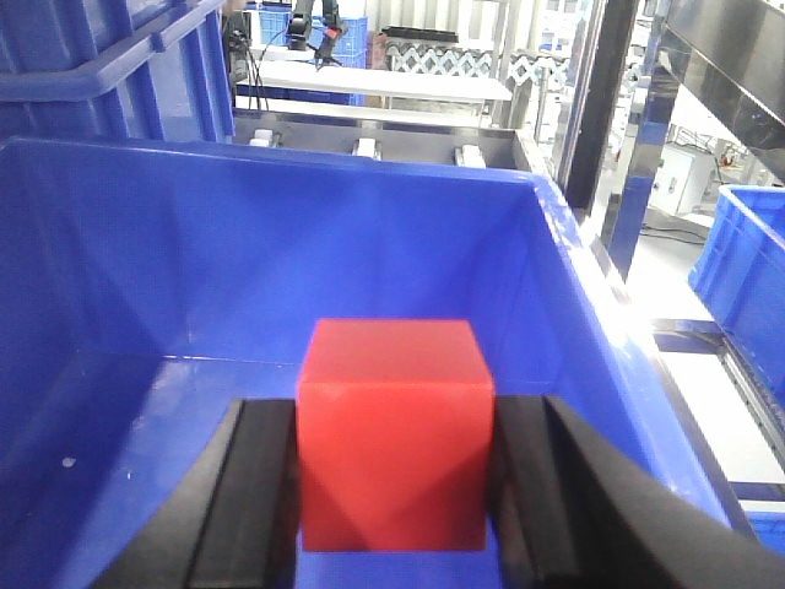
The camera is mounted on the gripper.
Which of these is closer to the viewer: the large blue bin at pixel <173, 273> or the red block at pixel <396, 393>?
red block
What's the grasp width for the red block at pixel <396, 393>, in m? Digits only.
0.033
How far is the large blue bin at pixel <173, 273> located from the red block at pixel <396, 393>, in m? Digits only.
0.358
